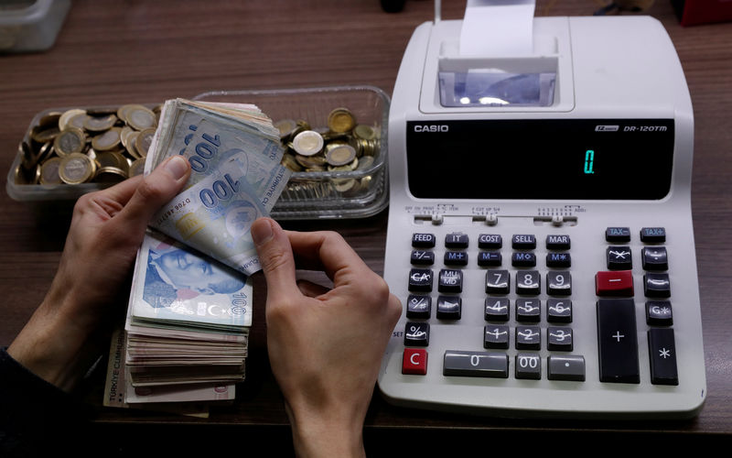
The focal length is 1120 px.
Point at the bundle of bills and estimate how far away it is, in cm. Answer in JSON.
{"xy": [198, 258], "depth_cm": 70.1}
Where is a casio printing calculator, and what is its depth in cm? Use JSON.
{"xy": [543, 225], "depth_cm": 72.4}
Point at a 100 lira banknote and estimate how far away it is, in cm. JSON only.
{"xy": [219, 176], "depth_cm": 70.7}
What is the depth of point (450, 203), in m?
0.741
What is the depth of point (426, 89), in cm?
75.0
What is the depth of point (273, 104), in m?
0.849
